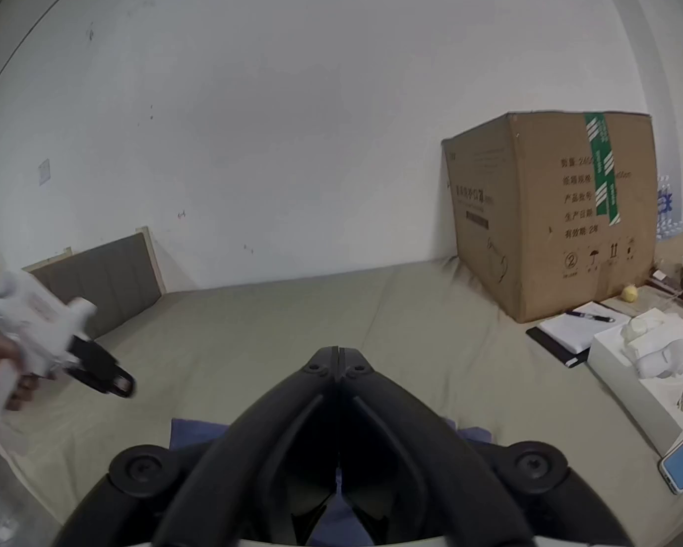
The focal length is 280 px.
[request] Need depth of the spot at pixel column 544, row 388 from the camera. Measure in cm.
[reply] Roughly 40.2 centimetres.
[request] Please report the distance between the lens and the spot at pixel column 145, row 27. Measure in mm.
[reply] 891 millimetres from the camera.
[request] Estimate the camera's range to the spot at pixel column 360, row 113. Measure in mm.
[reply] 1015 millimetres or so.
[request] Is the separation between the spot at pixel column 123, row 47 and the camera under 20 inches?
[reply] nope
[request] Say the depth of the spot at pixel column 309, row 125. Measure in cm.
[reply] Around 105.0 centimetres.
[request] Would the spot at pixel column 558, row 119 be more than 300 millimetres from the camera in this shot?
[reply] yep
